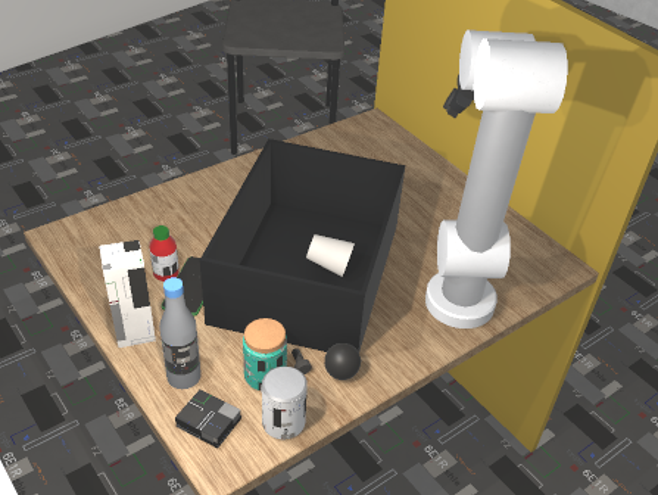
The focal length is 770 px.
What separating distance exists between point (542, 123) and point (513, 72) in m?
0.531

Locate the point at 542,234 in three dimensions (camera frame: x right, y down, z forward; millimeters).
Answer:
(486, -29, 1740)

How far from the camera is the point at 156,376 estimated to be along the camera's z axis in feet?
4.562

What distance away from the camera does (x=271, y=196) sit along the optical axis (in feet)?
5.767

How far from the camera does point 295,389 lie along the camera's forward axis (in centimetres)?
124.6

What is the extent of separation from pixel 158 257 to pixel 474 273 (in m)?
0.614

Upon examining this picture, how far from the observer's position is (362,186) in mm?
1674

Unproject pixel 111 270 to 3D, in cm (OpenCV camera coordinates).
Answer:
(-36.4, 3.8, 130.7)

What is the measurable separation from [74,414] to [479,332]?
3.943 ft

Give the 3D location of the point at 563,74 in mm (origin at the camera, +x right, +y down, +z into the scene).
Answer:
(348, -257, 1138)

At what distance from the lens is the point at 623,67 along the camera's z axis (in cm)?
141.9

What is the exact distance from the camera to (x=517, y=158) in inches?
49.59

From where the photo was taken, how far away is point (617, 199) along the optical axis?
5.056 feet

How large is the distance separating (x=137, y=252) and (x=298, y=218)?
1.562 ft

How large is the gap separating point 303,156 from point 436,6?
1.572ft

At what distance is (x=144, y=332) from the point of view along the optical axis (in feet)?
4.683

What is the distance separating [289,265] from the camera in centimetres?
161.7
